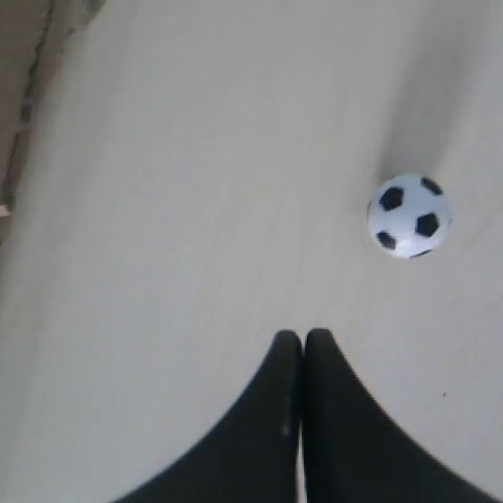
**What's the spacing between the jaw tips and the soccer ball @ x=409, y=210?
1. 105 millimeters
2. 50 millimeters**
1.

